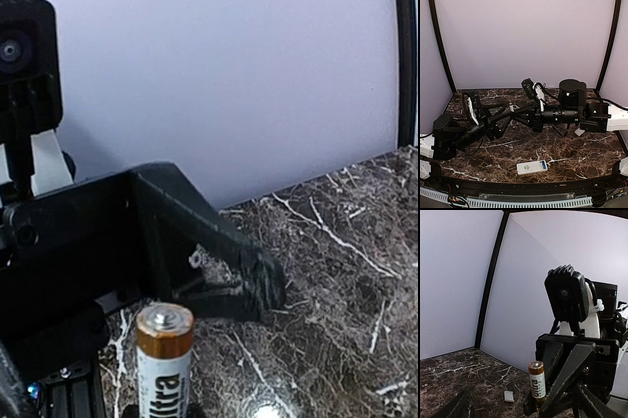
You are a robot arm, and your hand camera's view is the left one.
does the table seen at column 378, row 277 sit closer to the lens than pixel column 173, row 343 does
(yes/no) No
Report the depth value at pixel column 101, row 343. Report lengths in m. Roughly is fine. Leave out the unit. 0.16
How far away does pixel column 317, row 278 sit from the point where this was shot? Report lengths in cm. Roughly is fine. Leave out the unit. 54
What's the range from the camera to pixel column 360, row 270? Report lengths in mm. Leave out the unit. 531
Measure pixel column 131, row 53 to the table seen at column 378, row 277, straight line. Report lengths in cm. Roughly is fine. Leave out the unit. 49
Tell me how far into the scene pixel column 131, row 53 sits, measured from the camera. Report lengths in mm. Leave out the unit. 564
